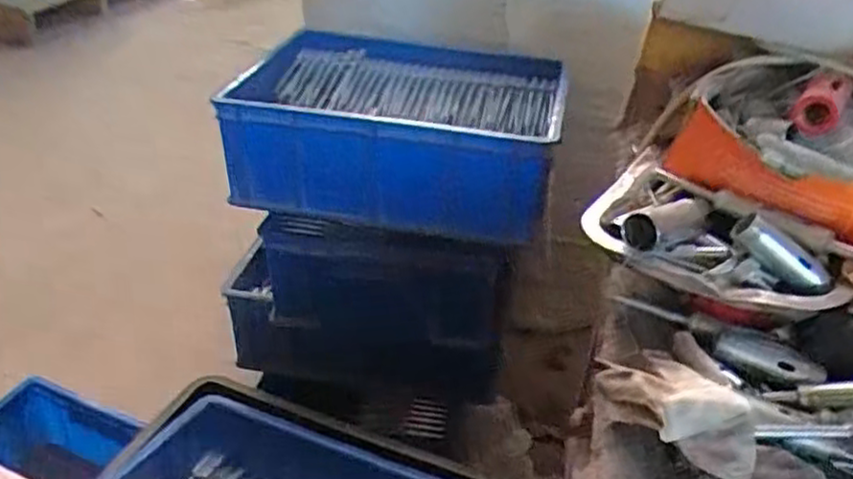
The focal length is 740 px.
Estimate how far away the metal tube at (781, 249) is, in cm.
49.8
